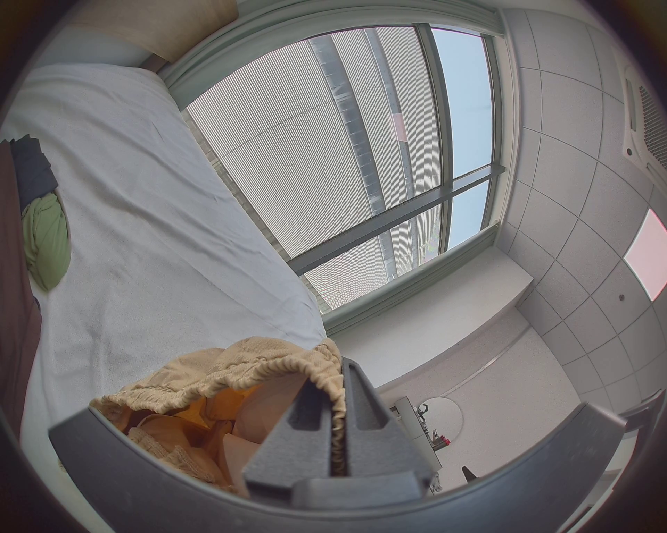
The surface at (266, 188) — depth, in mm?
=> 1098 mm.
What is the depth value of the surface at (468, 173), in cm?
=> 153.8 cm.
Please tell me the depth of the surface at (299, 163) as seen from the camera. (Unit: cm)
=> 106.6 cm.
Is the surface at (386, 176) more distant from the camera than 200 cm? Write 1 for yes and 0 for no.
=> 0
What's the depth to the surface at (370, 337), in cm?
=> 202.2 cm.
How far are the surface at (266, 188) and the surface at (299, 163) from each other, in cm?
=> 27.9 cm.
